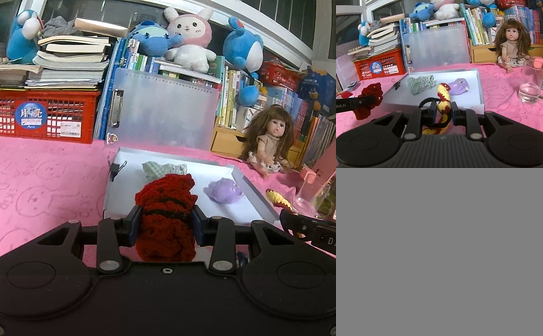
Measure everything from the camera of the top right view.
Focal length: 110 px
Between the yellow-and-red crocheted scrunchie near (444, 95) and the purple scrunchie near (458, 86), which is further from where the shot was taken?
Probably the purple scrunchie.
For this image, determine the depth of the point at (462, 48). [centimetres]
It's about 53.5 centimetres away.
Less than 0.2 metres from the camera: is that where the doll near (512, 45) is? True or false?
false
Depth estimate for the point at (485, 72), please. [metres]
I'd say 0.445 metres.
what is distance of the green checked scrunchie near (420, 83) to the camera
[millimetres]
It's roughly 381 millimetres from the lens.
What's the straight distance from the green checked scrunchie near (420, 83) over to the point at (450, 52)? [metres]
It comes to 0.260 metres.
